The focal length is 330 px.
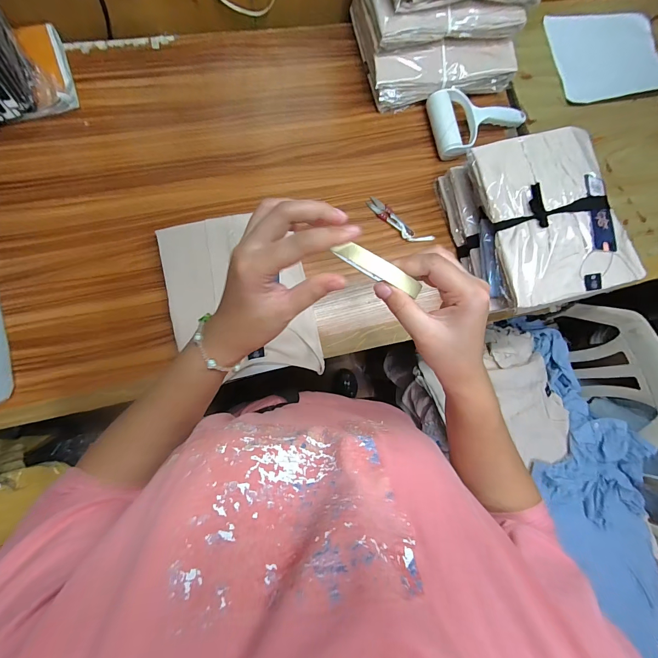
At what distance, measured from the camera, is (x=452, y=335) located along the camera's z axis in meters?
0.24

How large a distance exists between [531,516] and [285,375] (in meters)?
1.23

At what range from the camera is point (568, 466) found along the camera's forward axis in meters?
0.82

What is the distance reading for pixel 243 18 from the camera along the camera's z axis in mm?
589

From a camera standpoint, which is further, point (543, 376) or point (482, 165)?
point (543, 376)

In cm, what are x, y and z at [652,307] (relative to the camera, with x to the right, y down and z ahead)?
(98.0, -6.4, 98.5)

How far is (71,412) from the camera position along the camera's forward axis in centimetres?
49.7

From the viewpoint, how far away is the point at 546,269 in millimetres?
471

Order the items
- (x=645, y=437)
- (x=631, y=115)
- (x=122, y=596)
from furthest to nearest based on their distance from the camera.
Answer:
(x=645, y=437) → (x=631, y=115) → (x=122, y=596)

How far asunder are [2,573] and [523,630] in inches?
12.30

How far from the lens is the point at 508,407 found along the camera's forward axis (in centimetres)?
81.9

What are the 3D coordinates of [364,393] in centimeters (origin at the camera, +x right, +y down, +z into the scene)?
(15.8, 29.1, 145.7)

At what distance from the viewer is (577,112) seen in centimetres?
63.8

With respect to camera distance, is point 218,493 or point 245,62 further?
point 245,62

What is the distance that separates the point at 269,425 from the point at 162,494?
10.2 centimetres

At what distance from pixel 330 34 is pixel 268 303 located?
661mm

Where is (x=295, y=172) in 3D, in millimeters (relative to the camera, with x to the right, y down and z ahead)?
(-61, -289, 600)

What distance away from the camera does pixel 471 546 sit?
20.8 centimetres

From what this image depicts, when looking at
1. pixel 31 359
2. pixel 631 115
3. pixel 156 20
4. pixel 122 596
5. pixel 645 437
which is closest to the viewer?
pixel 122 596

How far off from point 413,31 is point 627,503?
116.4 cm

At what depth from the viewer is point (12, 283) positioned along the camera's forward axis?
1.621ft

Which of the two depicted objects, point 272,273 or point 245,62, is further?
point 245,62

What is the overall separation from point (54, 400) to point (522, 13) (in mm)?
964
